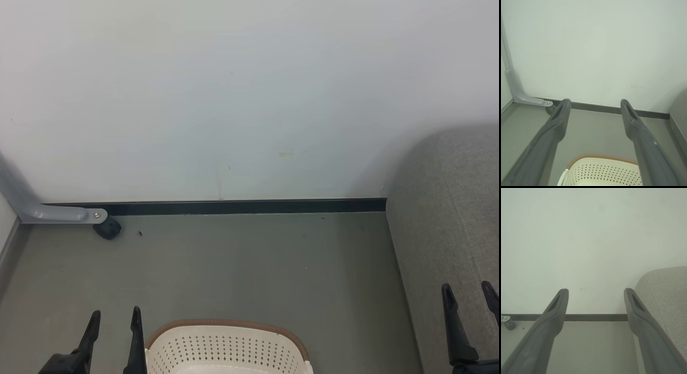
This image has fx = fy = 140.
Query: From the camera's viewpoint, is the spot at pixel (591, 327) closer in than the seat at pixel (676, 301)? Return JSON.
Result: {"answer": false}
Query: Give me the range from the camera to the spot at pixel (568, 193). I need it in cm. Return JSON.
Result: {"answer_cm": 52.2}
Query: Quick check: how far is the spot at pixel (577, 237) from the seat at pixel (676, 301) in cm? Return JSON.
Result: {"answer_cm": 43.3}
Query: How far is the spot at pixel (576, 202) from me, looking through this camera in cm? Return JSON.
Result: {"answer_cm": 53.1}
